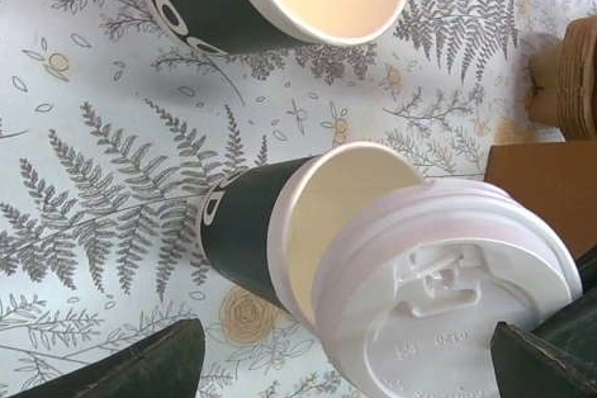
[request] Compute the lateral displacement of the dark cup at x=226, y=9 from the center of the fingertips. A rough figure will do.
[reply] It's 5cm to the left.
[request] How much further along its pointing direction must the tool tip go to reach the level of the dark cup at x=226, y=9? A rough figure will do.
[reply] 12cm more.
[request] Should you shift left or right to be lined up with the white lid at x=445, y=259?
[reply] Should be right.
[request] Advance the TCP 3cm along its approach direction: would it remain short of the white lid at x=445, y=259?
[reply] No
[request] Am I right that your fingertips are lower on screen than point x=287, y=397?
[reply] No.
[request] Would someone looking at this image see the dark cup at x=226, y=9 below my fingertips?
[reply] No.
